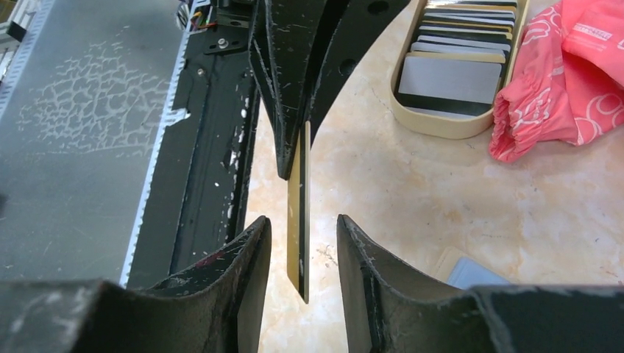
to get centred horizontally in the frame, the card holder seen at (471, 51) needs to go left.
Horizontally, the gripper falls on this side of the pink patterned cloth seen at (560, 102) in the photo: left
